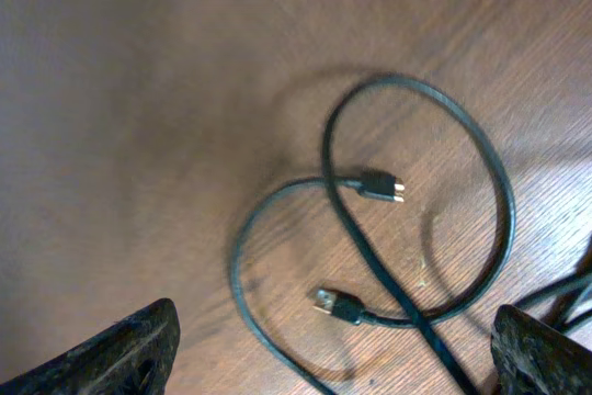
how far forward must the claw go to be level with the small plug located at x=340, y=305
0.111 meters

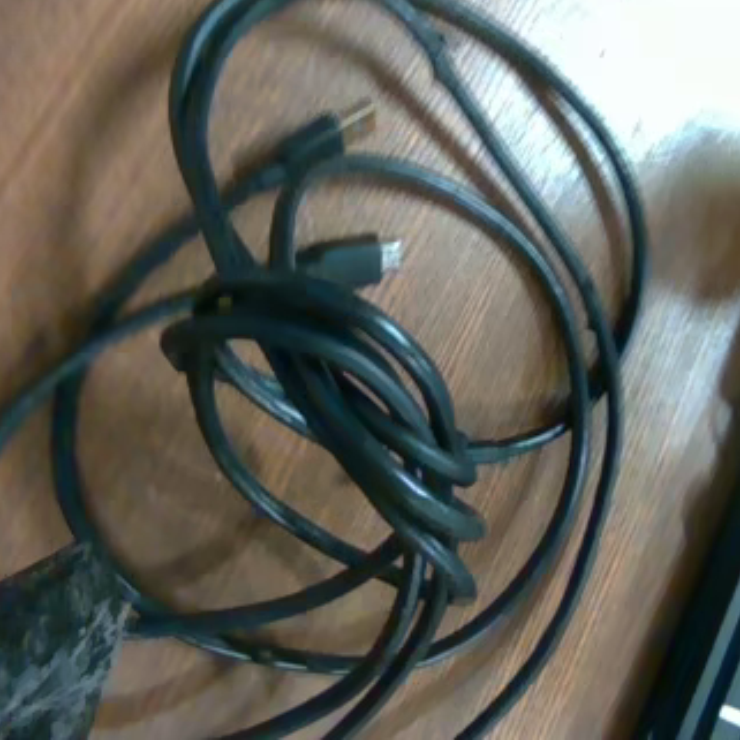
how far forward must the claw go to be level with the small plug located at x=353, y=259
0.136 meters

